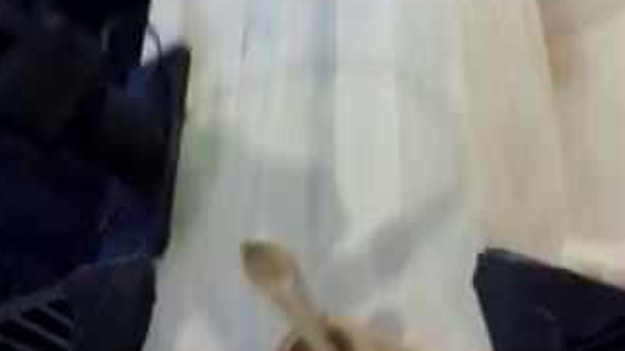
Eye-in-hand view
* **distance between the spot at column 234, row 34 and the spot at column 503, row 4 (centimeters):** 23.6
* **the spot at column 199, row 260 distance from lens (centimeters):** 48.1
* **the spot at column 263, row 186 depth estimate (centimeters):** 46.9
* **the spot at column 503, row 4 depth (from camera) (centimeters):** 40.9
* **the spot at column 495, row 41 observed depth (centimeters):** 39.9
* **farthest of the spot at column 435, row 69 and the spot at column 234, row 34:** spot at column 234, row 34
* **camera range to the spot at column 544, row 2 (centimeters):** 39.1
